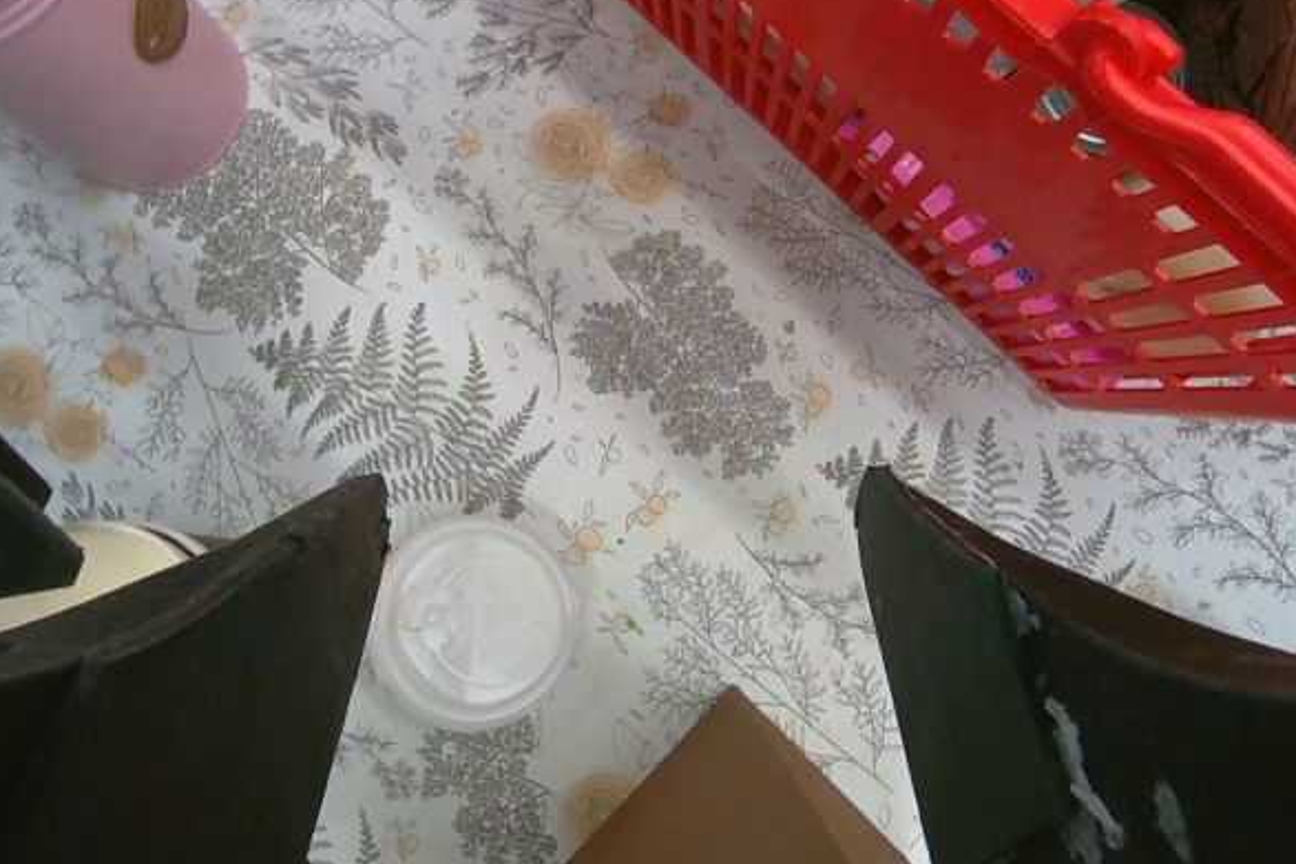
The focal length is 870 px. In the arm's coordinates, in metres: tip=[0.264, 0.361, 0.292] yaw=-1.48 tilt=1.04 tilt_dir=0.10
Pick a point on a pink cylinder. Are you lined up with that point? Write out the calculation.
Pink cylinder: at (100, 54)
Where the gripper would land if it went straight down: (634, 519)
Gap right in the image ≈ -0.213 m
Gap up in the image ≈ 0.181 m
Image right, in the arm's axes = (cos(yaw), sin(yaw)) = (cos(-1.48), sin(-1.48)) = (0.091, -0.996)
Image up, in the arm's axes = (-sin(yaw), cos(yaw)) = (0.996, 0.091)
Move = gap right × image right + gap up × image up = -0.213 × (0.091, -0.996) + 0.181 × (0.996, 0.091) = (0.161, 0.229) m
Goal = tip + move = (0.264, 0.361) + (0.161, 0.229) = (0.425, 0.590) m
Length of the move = √(0.161² + 0.229²) = 0.280 m
Lined up (within 0.02 m)? 0.280 ≥ 0.02, so no
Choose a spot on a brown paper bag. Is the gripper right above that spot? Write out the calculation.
Brown paper bag: at (739, 820)
Where the gripper would land if it went straight down: (634, 519)
Gap right in the image ≈ 0.036 m
Gap up in the image ≈ -0.101 m
Image right, in the arm's axes = (cos(yaw), sin(yaw)) = (cos(-1.48), sin(-1.48)) = (0.091, -0.996)
Image up, in the arm's axes = (-sin(yaw), cos(yaw)) = (0.996, 0.091)
Move = gap right × image right + gap up × image up = 0.036 × (0.091, -0.996) + (-0.101) × (0.996, 0.091) = (-0.097, -0.045) m
Goal = tip + move = (0.264, 0.361) + (-0.097, -0.045) = (0.167, 0.316) m
Length of the move = √((-0.097)² + (-0.045)²) = 0.107 m
Lined up (within 0.02 m)? 0.107 ≥ 0.02, so no
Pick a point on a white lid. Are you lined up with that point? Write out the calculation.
White lid: at (474, 637)
Where the gripper would land if it went straight down: (634, 519)
Gap right in the image ≈ -0.072 m
Gap up in the image ≈ -0.053 m
Image right, in the arm's axes = (cos(yaw), sin(yaw)) = (cos(-1.48), sin(-1.48)) = (0.091, -0.996)
Image up, in the arm's axes = (-sin(yaw), cos(yaw)) = (0.996, 0.091)
Move = gap right × image right + gap up × image up = -0.072 × (0.091, -0.996) + (-0.053) × (0.996, 0.091) = (-0.059, 0.067) m
Goal = tip + move = (0.264, 0.361) + (-0.059, 0.067) = (0.205, 0.428) m
Length of the move = √((-0.059)² + 0.067²) = 0.089 m
Lined up (within 0.02 m)? 0.089 ≥ 0.02, so no
